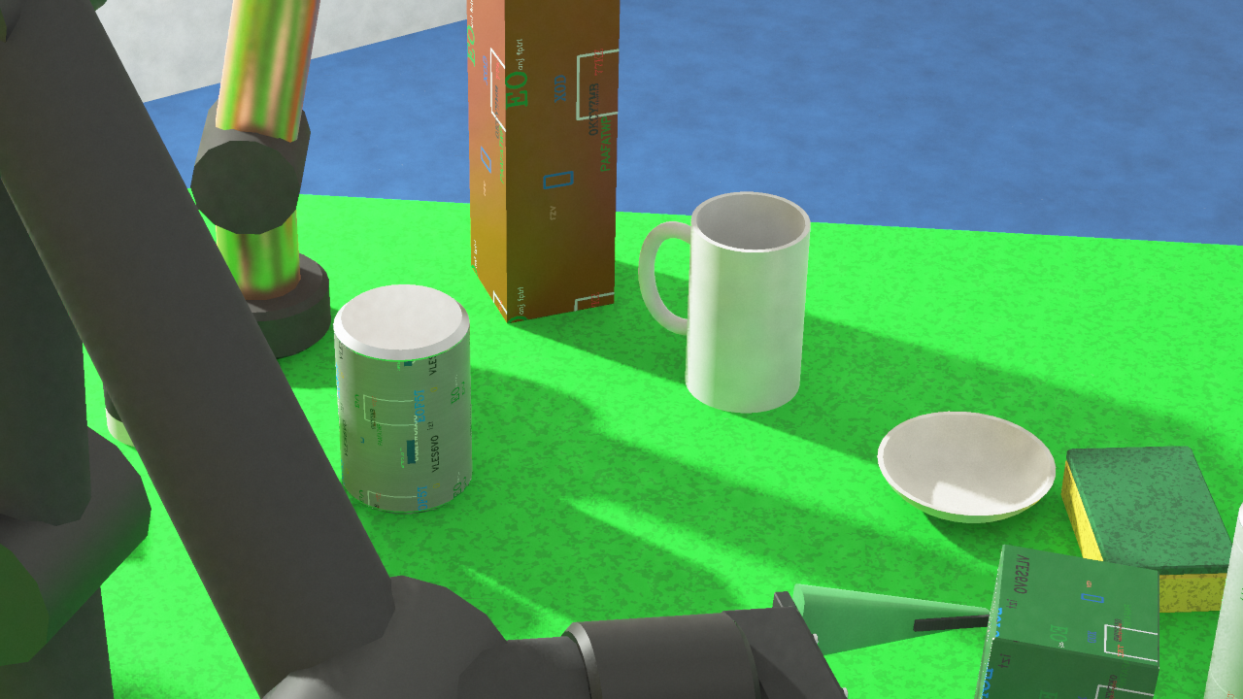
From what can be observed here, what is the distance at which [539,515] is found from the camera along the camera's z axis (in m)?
1.431

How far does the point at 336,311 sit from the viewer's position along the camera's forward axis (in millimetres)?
1604

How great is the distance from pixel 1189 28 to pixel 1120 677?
3.349 metres

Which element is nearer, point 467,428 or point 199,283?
point 199,283

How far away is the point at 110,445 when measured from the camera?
1127mm

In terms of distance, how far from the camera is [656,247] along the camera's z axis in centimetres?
152.4

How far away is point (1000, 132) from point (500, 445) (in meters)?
2.433

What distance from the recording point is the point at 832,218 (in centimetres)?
358.4

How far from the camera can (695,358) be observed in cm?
151.7

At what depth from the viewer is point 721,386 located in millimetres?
1512

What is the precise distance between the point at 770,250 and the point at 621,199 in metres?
2.167

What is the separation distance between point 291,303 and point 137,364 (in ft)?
2.148

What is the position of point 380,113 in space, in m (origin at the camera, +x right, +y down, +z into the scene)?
(-0.360, -0.353, 3.820)

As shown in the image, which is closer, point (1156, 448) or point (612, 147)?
point (1156, 448)

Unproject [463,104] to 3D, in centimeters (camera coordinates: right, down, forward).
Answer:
(-23.7, -36.8, 384.8)

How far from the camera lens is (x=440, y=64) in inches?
155.73

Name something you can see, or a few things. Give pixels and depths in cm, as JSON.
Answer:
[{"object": "can", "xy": [404, 398], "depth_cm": 138.2}, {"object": "mug", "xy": [738, 298], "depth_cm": 147.5}]

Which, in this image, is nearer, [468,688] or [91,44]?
[468,688]
